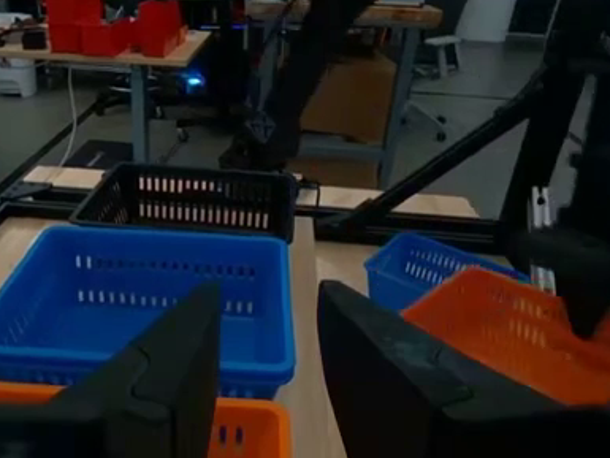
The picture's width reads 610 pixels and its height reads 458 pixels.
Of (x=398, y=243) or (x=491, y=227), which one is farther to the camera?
(x=491, y=227)

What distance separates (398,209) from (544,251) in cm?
45.9

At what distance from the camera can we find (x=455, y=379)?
2.71 inches

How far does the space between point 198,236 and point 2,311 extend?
12.2cm

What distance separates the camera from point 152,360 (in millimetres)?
67

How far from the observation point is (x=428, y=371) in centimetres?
7.0

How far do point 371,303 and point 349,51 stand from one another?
256.3cm

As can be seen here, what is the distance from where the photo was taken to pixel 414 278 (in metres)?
0.677

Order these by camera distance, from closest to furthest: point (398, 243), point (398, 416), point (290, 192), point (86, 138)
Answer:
point (398, 416), point (290, 192), point (398, 243), point (86, 138)

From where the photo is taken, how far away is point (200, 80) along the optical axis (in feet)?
11.037

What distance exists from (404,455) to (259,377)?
0.155 meters

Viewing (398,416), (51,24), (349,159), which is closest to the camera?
(398,416)

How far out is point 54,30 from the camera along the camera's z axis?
1967 mm

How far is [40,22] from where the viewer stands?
2.307 meters

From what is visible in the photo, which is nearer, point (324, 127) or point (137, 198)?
point (137, 198)

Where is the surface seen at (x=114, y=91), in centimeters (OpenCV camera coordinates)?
(-141.1, -102.7, 363.5)

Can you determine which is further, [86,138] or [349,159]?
[86,138]

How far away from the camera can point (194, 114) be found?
11.671 feet

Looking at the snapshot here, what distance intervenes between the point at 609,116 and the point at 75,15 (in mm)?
2085

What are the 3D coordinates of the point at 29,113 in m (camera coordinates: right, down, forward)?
(-2.067, -0.871, 3.579)

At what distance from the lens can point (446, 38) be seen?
338.8 cm

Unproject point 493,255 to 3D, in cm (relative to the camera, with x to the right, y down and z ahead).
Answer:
(26.0, 3.7, 76.5)

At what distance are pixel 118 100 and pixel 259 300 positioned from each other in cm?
373.0
